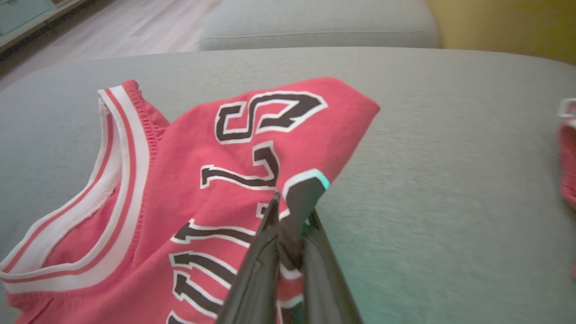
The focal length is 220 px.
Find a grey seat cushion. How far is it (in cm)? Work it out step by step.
Position in the image: (249, 24)
Opposite edges: (206, 25), (434, 22)
Size in pixels = √((434 − 206)² + (25 − 22)²) = 228 px
Physical size ≈ 54.2 cm
Distance = focal length × physical size ÷ size in pixels = 220 × 54.2 ÷ 228 = 52.3 cm
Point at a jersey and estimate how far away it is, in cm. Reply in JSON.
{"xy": [128, 258], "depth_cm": 14.8}
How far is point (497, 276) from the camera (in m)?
0.146
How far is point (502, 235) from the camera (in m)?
0.161
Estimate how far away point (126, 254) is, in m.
0.148
